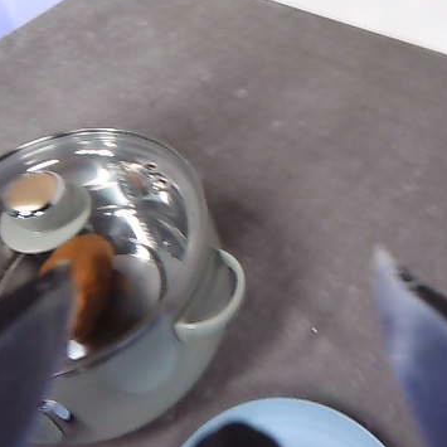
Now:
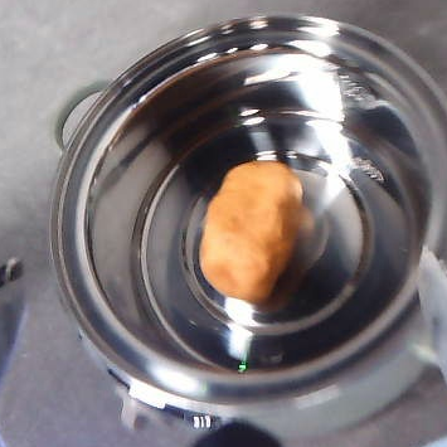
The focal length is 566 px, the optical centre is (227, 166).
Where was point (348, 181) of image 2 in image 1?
[152, 251]
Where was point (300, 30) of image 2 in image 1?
[102, 142]
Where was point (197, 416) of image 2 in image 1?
hidden
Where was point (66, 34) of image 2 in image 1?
out of view
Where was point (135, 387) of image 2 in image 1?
out of view
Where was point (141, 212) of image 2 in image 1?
out of view
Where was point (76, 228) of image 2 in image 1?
out of view
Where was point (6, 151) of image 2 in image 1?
out of view
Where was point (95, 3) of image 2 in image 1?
out of view
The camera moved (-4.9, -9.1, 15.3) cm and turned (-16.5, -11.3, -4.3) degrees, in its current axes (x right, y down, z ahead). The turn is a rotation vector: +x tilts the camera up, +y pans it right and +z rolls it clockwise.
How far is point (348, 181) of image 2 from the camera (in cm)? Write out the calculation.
Same point in image 1: (152, 251)
Lens distortion: small
With the camera's turn undone = (152, 251) rotated by (16.5, 11.3, 4.3) degrees = (265, 85)
Parallax in y = 85 − 181 = -96 px
Pixels from centre = 85 − 166 = -81 px
Depth = (focal length × move down − pixels from centre × move ahead) / parallax = (566 × (-9.1) − (-81) × 15.3) / (-96) = (-5150.6 − (-1239.3)) / (-96) = -3911.3 / (-96) = 40.7 cm
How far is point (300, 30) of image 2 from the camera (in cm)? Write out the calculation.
Same point in image 1: (102, 142)
Lens distortion: small
With the camera's turn undone = (102, 142) rotated by (16.5, 11.3, 4.3) degrees = (221, -31)
Parallax in x = 221 − 300 = -79 px
Pixels from centre = 221 − 227 = -6 px
Depth = (focal length × move right − pixels from centre × move ahead) / parallax = (566 × (-4.9) − (-6) × 15.3) / (-79) = (-2773.4 − (-91.8)) / (-79) = -2681.6 / (-79) = 33.9 cm
